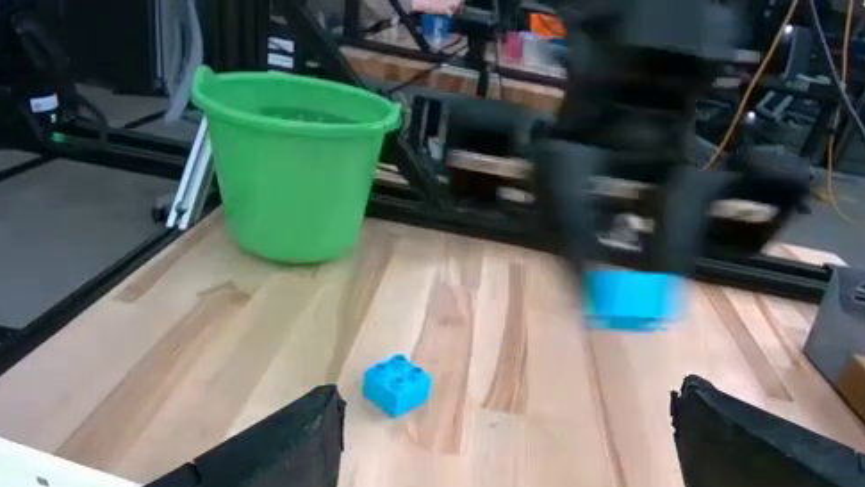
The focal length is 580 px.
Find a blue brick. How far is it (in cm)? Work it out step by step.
Location: (398, 382)
Edge pixels: (377, 365), (417, 406)
Size in the image = √((417 - 377)² + (406 - 365)²) = 57 px
Actual size ≈ 3.6 cm
Distance from the camera = focal length × actual size / size in the image = 580 × 3.6 / 57 = 36.6 cm
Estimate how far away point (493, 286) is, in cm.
54.2
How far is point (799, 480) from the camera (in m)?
0.072
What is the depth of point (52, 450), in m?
0.300
